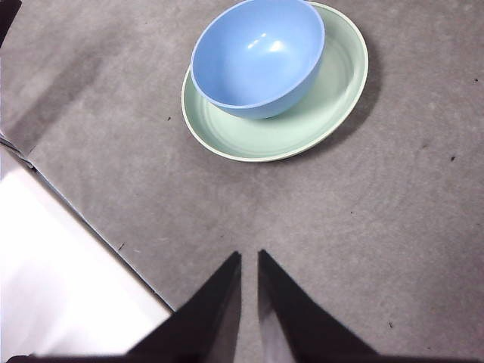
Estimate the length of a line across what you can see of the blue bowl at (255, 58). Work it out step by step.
Physical span ≈ 13.1 cm
Edges: (191, 59), (321, 59)
Span in the image = 321 - 191 = 130 px
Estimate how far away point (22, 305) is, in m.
0.374
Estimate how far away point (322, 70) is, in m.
0.366
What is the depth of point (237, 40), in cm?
38.0
